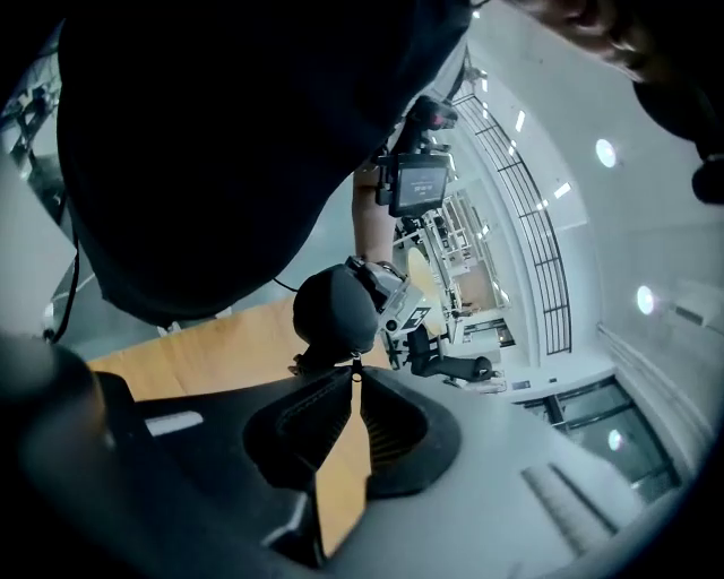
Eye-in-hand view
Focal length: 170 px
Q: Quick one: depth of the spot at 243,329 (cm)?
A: 38.6 cm
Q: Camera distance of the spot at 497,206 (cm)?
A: 314.0 cm
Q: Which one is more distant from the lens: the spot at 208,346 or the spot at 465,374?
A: The spot at 465,374
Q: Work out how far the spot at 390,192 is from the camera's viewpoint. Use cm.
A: 25.0 cm
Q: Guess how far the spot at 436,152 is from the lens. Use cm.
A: 22.8 cm
